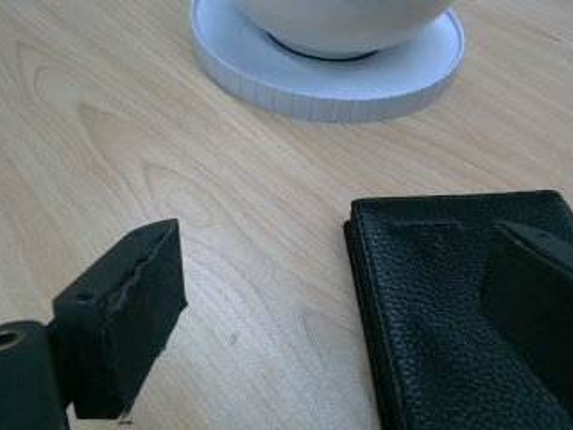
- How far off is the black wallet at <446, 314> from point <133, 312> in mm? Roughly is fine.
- 97 millimeters
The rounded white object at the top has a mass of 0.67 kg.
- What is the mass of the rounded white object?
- 0.67 kg
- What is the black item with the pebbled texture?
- Wallet
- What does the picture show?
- A black leather wallet lies on a wood-grain table between dark gripper fingers, with a rounded white object on a pale round base behind it.
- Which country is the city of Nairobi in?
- Kenya
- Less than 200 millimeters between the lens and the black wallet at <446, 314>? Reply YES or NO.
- YES
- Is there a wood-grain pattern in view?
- Yes, the surface has a wood-grain pattern.
